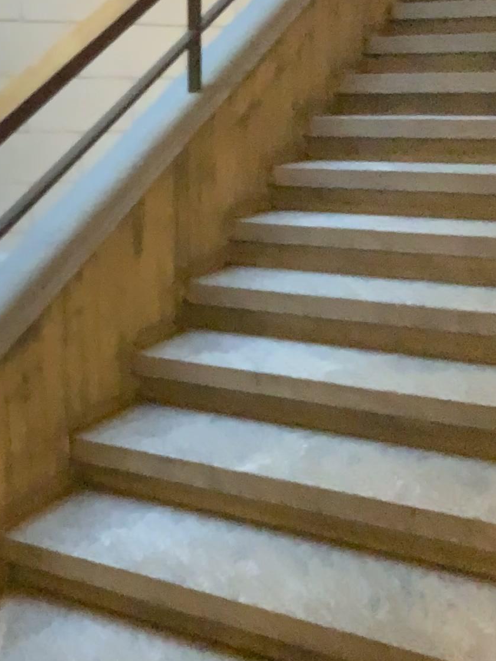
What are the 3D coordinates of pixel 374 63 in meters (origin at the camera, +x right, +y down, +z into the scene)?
(0.54, -1.14, 4.20)

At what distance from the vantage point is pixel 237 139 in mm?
3245

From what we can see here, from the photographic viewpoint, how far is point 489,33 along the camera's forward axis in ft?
13.6

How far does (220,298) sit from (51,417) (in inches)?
31.6

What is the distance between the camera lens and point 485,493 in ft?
7.13

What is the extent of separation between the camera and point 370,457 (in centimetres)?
235

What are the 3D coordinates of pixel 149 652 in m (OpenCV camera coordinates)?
(-0.22, 0.71, 2.05)

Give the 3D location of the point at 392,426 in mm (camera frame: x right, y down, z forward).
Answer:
(366, 245, 2439)

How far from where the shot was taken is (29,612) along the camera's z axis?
2.18 meters

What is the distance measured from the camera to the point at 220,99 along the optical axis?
10.3ft

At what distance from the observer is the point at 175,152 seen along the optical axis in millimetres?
2925

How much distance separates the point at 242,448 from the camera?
242 centimetres

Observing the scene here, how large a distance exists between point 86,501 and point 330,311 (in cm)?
94

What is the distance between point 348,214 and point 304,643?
1.67 meters

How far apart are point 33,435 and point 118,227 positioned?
2.10 feet

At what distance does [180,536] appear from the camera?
2.27m

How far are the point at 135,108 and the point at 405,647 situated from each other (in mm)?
1729
